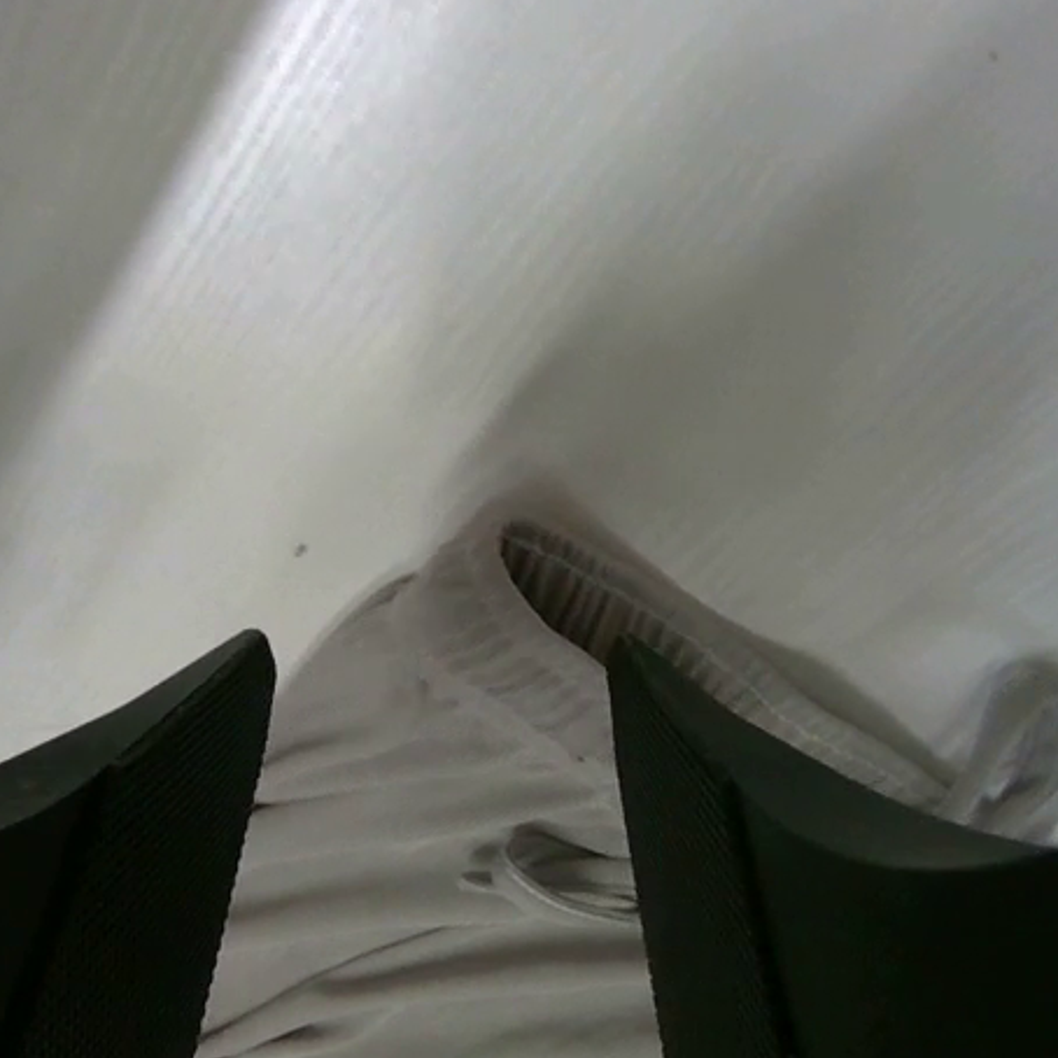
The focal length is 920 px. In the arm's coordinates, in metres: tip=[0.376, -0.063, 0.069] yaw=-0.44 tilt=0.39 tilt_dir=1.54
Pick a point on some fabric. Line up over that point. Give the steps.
Fabric: pixel (432, 926)
Going straight down, the gripper lands at: (493, 486)
Error right in the picture ≈ -0.018 m
Error up in the picture ≈ -0.157 m
Picture right, in the arm's axes = (cos(yaw), sin(yaw)) = (cos(-0.44), sin(-0.44)) = (0.905, -0.426)
Picture up, in the arm's axes = (-sin(yaw), cos(yaw)) = (0.426, 0.905)
Move = error right × picture right + error up × picture up = -0.018 × (0.905, -0.426) + (-0.157) × (0.426, 0.905) = (-0.083, -0.134) m
Goal = tip + move = (0.376, -0.063) + (-0.083, -0.134) = (0.293, -0.197) m
Distance to move = √((-0.083)² + (-0.134)²) = 0.158 m
Lined up to begin with (within 0.02 m)? 0.158 ≥ 0.02, so no
